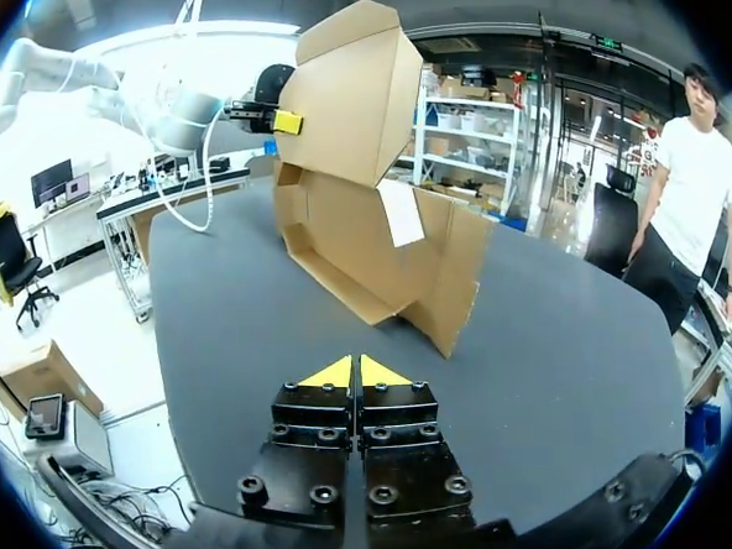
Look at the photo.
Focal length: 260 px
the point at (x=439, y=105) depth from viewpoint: 99.3 inches
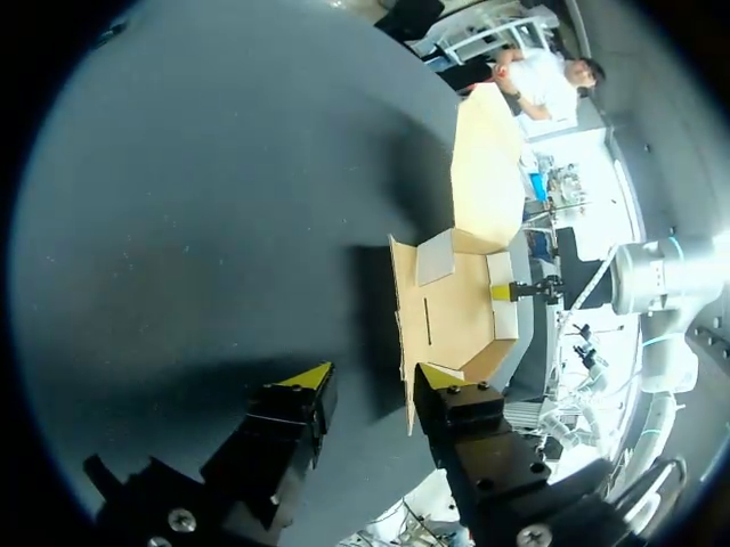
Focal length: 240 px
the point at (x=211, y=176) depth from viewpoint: 4.0 inches
